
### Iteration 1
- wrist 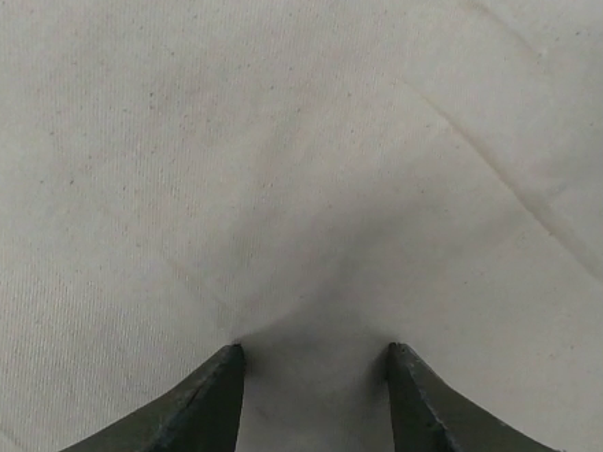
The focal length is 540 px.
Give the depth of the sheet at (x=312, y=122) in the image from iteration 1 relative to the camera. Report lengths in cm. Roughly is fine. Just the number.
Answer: 15
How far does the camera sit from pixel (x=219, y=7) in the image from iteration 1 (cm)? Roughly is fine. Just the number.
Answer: 15

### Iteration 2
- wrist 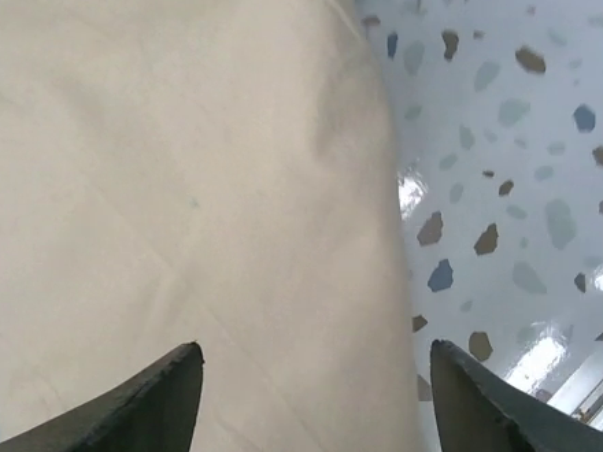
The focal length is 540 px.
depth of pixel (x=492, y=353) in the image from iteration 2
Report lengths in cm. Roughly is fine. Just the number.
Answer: 27
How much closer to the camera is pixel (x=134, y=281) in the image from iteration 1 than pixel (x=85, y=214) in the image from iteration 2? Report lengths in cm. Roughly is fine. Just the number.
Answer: 10
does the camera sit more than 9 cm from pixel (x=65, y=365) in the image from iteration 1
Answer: yes
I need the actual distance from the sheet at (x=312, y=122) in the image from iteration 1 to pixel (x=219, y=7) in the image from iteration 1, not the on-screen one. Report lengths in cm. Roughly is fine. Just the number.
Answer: 4
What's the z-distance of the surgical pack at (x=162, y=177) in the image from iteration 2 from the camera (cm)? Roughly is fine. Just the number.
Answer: 25
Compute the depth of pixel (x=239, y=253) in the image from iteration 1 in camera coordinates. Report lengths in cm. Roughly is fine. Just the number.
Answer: 15
